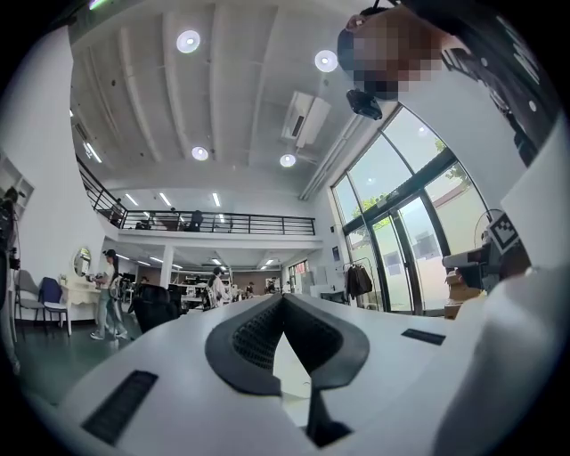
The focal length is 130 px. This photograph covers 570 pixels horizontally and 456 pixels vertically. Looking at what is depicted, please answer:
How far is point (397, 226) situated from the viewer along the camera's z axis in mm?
2419

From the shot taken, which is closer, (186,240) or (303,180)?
(186,240)

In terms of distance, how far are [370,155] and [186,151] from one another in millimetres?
6690

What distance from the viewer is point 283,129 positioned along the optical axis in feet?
11.286

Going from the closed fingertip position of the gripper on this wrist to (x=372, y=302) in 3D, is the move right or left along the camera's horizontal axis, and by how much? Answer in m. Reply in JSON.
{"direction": "right", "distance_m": 2.440}

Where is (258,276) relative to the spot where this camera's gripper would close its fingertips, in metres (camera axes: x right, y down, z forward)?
(-1.137, 2.346, 6.347)

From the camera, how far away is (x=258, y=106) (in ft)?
10.533

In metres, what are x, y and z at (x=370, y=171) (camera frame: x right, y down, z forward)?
(2.449, -1.583, 3.158)

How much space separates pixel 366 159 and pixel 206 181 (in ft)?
19.077

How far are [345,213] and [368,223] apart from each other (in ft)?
3.668

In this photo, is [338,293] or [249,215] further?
[249,215]

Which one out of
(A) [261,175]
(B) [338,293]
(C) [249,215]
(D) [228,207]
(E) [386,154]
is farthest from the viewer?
(D) [228,207]

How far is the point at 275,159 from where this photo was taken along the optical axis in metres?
5.219

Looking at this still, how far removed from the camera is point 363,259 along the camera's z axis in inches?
131.09

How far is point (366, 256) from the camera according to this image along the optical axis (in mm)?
3277

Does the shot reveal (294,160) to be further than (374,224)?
Yes

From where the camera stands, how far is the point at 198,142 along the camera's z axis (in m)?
4.279

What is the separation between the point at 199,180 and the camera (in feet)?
16.166

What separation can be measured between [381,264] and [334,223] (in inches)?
75.63

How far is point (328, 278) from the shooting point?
14.499 ft

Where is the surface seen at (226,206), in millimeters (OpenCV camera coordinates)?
(-2893, -1192, 6784)

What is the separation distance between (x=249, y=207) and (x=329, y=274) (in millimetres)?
3844

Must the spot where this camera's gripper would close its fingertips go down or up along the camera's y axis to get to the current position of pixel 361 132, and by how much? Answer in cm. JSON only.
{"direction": "up", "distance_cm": 266.0}

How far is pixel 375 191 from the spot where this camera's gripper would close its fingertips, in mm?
3953

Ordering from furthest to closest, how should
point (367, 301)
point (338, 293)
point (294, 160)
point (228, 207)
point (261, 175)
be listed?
point (228, 207)
point (261, 175)
point (294, 160)
point (338, 293)
point (367, 301)

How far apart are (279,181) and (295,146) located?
1618 mm

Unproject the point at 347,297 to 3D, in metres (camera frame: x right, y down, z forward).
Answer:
(1.860, 1.944, 3.300)
